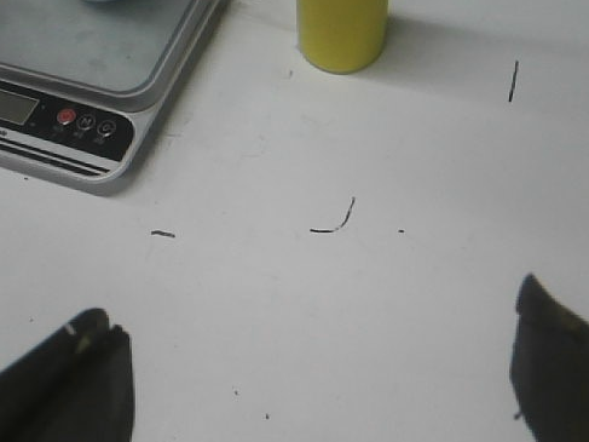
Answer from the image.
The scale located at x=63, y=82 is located 13.0 in from the end effector's fingertips.
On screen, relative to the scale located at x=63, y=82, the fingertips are lower.
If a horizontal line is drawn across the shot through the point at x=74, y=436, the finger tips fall above it.
